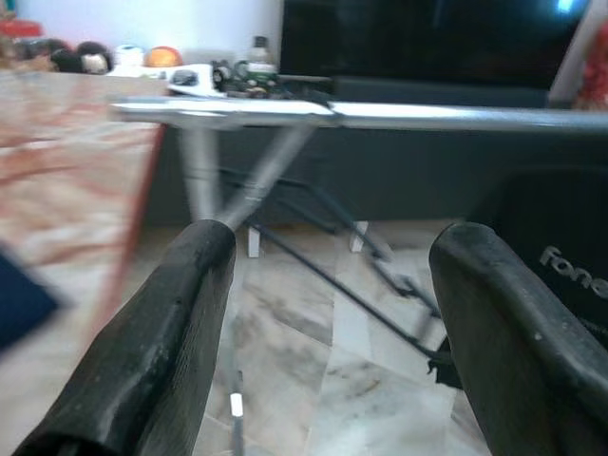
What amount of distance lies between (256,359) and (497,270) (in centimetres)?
103.0

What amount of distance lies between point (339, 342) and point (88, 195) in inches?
36.19

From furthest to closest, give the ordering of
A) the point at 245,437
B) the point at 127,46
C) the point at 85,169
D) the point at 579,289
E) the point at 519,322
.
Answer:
the point at 127,46
the point at 245,437
the point at 579,289
the point at 85,169
the point at 519,322

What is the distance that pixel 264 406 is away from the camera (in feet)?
3.035

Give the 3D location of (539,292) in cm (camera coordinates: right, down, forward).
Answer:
(4.4, 1.1, 6.9)

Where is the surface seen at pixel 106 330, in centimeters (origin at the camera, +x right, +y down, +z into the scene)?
(-3.1, 1.6, 6.1)

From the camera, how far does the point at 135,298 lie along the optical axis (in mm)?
67

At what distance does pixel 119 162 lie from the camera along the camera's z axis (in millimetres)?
354

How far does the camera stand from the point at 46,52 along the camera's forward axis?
100.4 cm

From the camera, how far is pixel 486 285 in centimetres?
7.5

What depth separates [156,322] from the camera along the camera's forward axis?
0.199ft

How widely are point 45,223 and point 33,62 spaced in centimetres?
98.7

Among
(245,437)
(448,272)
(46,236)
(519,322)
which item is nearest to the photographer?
(519,322)

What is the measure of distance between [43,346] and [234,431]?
1.717 feet

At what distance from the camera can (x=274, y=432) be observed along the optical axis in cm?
87.2

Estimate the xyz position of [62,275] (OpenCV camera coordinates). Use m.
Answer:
(-0.139, 0.025, 0.218)

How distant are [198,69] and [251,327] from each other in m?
0.767

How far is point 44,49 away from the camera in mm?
1007

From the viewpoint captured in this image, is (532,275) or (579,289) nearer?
(532,275)

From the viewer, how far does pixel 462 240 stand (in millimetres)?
90

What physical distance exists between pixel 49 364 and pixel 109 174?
202 mm

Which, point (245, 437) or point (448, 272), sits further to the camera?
point (245, 437)

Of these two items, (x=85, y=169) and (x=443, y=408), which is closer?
(x=85, y=169)
